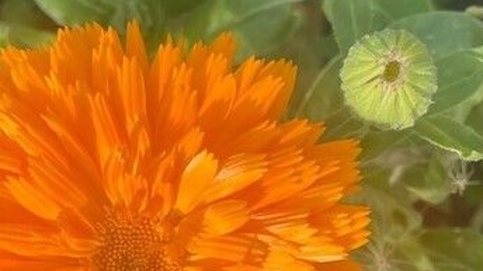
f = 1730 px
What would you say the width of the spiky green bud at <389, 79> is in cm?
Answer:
My estimate is 1.4 cm.
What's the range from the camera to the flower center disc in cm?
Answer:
Estimated at 26.5 cm.
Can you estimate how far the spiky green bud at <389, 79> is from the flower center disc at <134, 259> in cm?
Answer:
Somewhere around 5.0 cm.
